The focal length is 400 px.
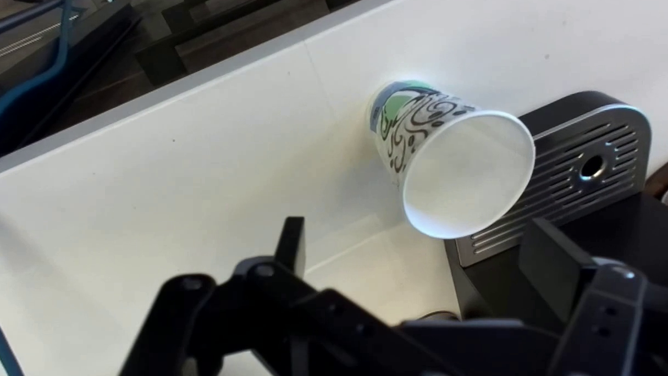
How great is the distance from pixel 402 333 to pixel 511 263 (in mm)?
354

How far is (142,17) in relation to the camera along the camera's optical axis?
92.8 cm

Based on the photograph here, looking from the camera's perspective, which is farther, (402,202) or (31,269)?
(31,269)

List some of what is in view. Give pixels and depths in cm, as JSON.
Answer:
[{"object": "paper cup", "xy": [422, 141], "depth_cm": 23.1}]

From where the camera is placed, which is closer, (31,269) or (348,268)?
(31,269)

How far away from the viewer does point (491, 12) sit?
0.314 m

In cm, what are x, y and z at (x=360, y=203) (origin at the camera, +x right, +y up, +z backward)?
(2.6, -1.5, -38.5)

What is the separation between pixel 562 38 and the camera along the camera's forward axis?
1.115 feet

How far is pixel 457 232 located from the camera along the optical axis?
26.8 centimetres

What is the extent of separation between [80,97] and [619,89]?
57.4 cm

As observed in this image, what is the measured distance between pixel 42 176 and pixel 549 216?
0.441 m

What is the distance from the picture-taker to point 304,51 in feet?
0.970

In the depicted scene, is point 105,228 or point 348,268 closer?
point 105,228

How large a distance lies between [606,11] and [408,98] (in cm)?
20.3

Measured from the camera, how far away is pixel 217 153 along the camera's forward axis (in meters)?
0.322

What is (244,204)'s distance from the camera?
0.354 metres

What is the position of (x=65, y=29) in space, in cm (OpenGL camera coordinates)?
(-35.1, 20.7, -53.3)

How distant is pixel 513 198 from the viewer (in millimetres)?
263
